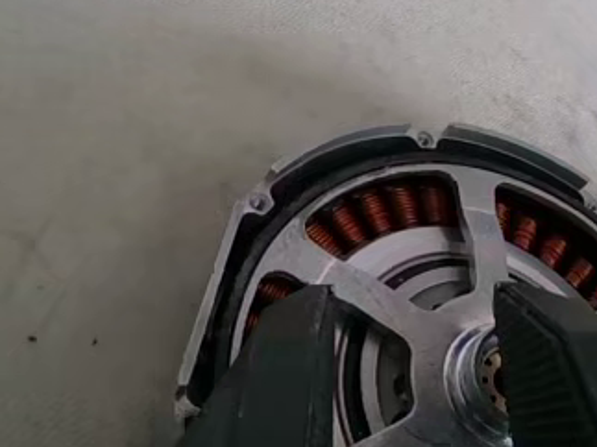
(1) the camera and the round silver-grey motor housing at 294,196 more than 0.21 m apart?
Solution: no
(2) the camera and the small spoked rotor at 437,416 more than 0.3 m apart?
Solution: no
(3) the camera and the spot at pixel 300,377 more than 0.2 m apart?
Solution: no
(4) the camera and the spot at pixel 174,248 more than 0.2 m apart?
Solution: no
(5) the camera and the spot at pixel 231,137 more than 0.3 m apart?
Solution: no
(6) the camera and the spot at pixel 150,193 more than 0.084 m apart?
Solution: yes
